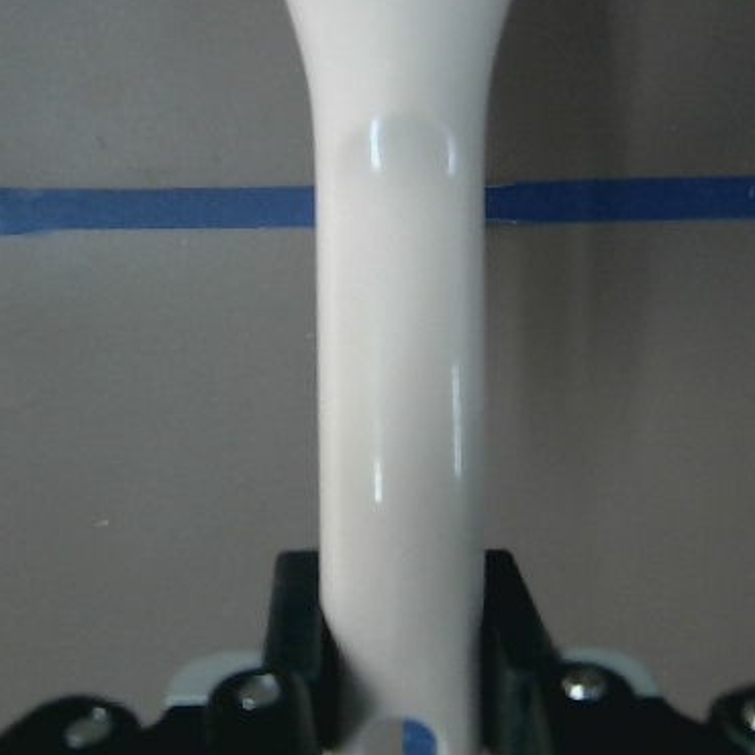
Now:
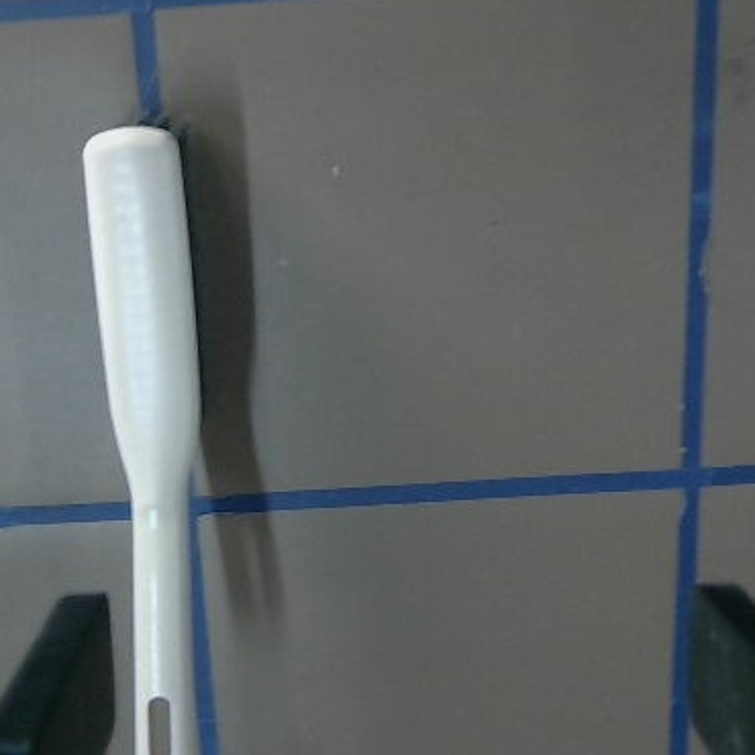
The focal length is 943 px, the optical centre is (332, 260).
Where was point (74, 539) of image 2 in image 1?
[176, 266]
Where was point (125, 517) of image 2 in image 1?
[290, 221]
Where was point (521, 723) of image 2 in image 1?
out of view
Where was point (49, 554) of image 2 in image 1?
[123, 294]
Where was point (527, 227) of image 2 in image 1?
out of view
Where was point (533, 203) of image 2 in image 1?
out of view
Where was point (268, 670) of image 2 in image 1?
[556, 542]
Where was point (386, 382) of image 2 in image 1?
out of view
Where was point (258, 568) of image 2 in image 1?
[568, 344]
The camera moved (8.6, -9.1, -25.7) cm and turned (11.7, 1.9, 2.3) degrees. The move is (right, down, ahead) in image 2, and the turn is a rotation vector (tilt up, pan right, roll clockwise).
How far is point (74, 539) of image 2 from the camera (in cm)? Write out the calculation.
Same point in image 1: (176, 266)
Lens distortion: small
Corrected for the turn = (176, 266) rotated by (-11.7, -1.9, -2.3) degrees = (144, 469)
Shift in x = 144 − 74 = 70 px
Pixels from centre = 144 − 332 = -188 px
Depth = (focal length × move right − pixels from centre × move ahead) / shift = (943 × 8.6 − (-188) × (-25.7)) / 70 = (8109.8 − 4831.6) / 70 = 3278.2 / 70 = 46.8 cm
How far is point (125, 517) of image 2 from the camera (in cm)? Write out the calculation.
Same point in image 1: (290, 221)
Lens distortion: small
Corrected for the turn = (290, 221) rotated by (-11.7, -1.9, -2.3) degrees = (260, 417)
Shift in x = 260 − 125 = 135 px
Pixels from centre = 260 − 332 = -72 px
Depth = (focal length × move right − pixels from centre × move ahead) / shift = (943 × 8.6 − (-72) × (-25.7)) / 135 = (8109.8 − 1850.4) / 135 = 6259.4 / 135 = 46.4 cm
